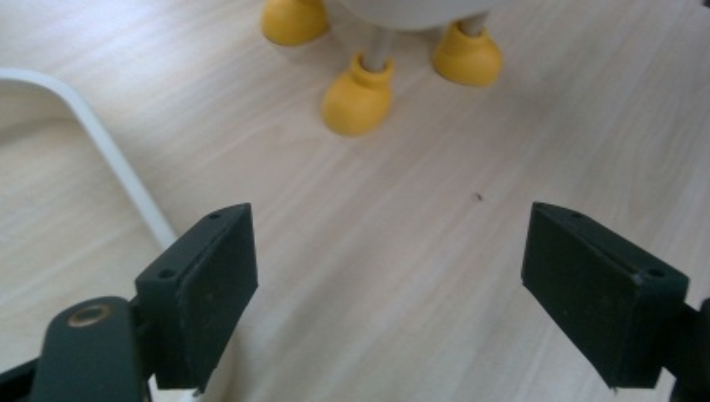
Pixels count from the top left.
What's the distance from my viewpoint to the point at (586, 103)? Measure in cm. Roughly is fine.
26cm
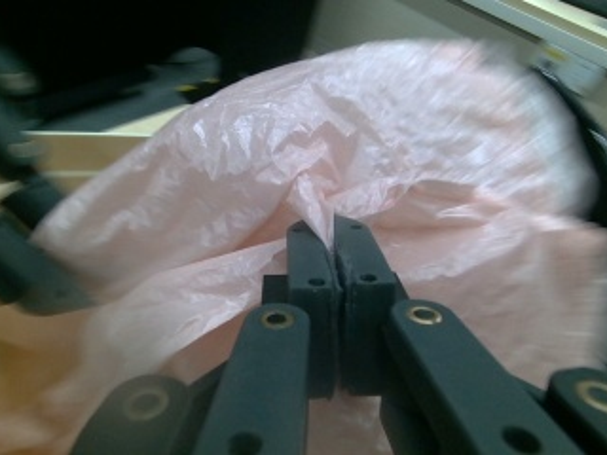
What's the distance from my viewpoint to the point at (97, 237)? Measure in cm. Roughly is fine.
13cm
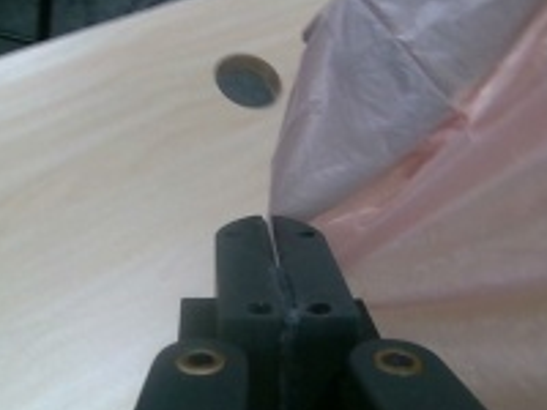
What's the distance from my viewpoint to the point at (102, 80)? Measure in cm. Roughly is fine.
38cm
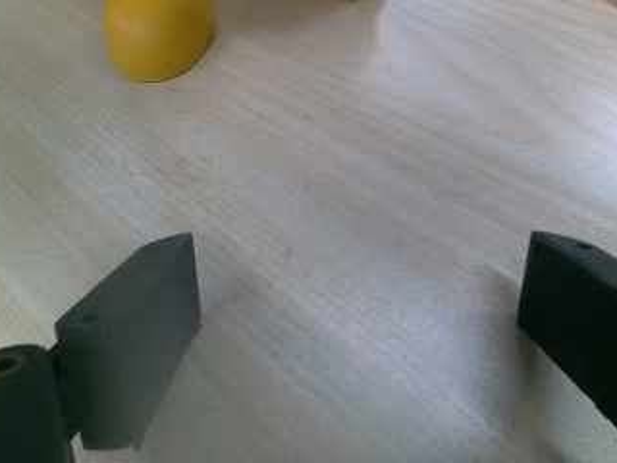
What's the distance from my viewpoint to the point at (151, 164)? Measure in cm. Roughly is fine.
13cm
